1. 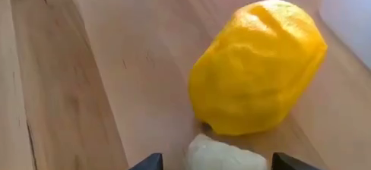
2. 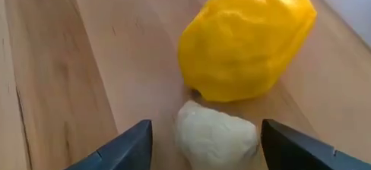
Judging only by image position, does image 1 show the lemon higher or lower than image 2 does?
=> lower
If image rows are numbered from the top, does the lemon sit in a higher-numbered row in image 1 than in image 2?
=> yes
